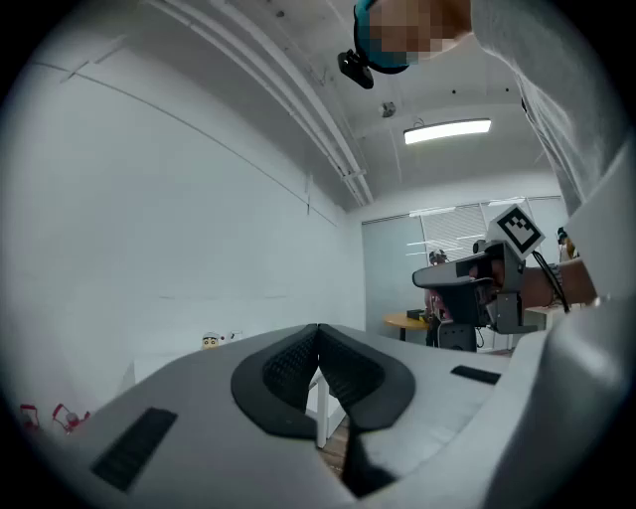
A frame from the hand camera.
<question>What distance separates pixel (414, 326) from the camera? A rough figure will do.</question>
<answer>around 4 feet</answer>
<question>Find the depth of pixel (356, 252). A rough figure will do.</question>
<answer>around 9 feet</answer>
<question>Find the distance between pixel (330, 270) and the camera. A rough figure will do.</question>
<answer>around 7 feet</answer>
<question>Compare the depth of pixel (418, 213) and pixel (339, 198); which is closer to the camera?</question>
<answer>pixel (418, 213)</answer>
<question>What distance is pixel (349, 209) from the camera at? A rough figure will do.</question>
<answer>around 10 feet</answer>
